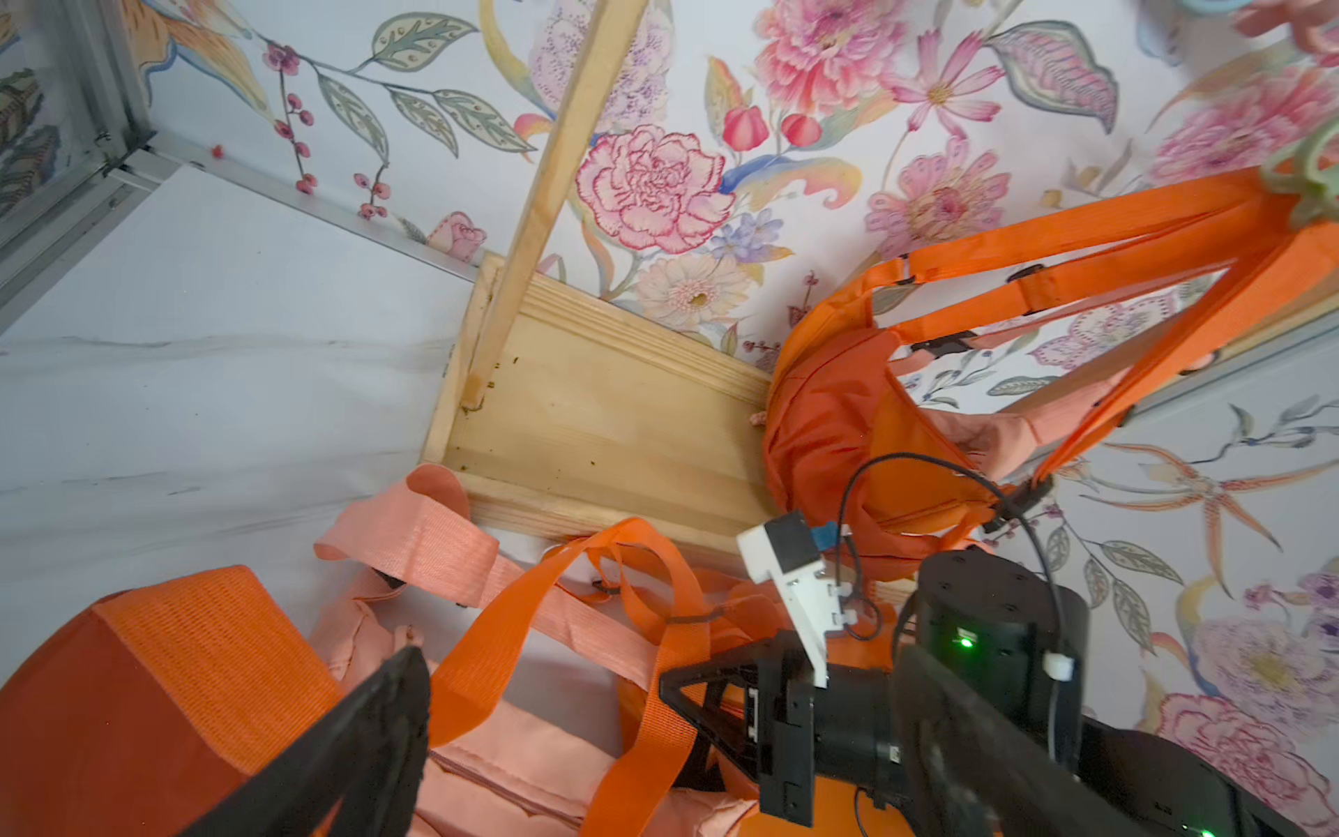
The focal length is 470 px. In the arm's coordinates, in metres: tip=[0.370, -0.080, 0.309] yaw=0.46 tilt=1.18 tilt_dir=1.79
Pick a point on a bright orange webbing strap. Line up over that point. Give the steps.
Bright orange webbing strap: pixel (471, 678)
Where the gripper would land: (470, 736)
Gap right in the picture: about -0.004 m
Gap up in the picture: about 0.022 m
Picture right, in the arm's axes = (cos(yaw), sin(yaw)) = (cos(0.46), sin(0.46)) = (0.896, 0.444)
Picture up, in the arm's axes = (-sin(yaw), cos(yaw)) = (-0.444, 0.896)
Move = gap right * picture right + gap up * picture up = -0.004 * (0.896, 0.444) + 0.022 * (-0.444, 0.896) = (-0.013, 0.018) m
Target = tip + move = (0.370, -0.080) + (-0.013, 0.018) = (0.357, -0.062) m
Distance to move = sqrt((-0.013)^2 + 0.018^2) = 0.022 m
Lined up before moving (within 0.02 m)? 0.022 >= 0.02, so no
